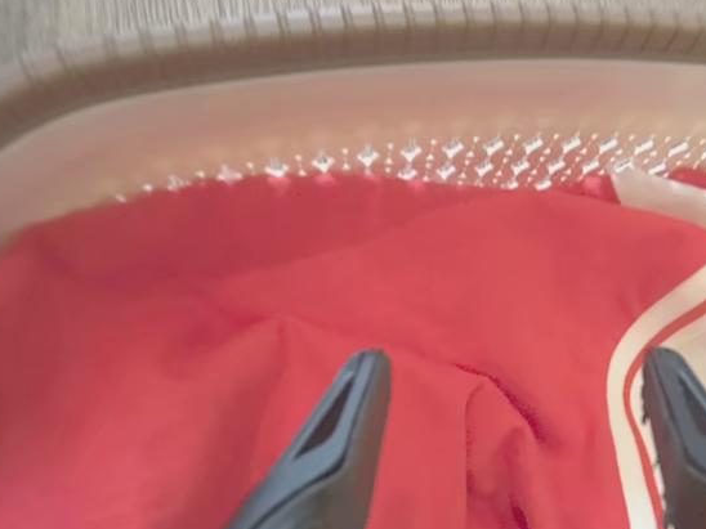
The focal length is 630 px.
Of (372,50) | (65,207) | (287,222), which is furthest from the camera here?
(287,222)

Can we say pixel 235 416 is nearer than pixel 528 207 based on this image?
Yes

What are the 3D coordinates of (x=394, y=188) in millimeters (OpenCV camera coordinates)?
(12, -22, 184)

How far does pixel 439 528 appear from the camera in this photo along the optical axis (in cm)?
15.7

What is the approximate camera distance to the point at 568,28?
134 mm

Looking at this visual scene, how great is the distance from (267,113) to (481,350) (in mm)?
81

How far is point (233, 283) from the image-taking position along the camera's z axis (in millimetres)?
180

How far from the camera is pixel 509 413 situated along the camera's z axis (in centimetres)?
16.3

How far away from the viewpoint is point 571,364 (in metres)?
0.176

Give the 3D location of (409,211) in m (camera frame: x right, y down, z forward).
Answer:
(0.016, -0.015, 0.184)

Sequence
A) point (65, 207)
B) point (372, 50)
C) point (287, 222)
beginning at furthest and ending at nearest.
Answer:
1. point (287, 222)
2. point (65, 207)
3. point (372, 50)

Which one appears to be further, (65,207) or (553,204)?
(553,204)

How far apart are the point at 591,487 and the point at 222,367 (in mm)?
101

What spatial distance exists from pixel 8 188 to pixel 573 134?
0.435 ft

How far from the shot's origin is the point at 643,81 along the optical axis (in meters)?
0.150

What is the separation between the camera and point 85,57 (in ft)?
0.425

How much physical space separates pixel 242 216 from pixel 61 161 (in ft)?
0.147

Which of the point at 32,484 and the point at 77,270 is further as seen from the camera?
the point at 77,270

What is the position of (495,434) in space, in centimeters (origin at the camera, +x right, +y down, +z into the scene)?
(3.6, 4.5, 16.2)

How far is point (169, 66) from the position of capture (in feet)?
0.436

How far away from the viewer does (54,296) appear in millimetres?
161

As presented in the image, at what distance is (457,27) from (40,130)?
82 millimetres

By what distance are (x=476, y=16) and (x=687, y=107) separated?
0.072 m
